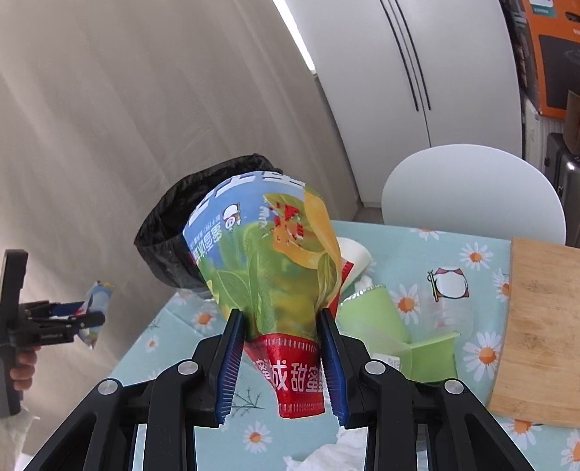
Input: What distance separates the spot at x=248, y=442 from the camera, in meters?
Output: around 0.257 meters
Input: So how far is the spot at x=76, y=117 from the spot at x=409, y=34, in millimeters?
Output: around 1246 millimeters
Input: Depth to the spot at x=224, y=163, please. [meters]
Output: around 0.482 meters
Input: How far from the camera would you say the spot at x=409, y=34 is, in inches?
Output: around 33.4 inches
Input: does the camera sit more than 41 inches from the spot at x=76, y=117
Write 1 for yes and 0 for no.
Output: 0
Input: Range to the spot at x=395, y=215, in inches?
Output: around 21.4 inches
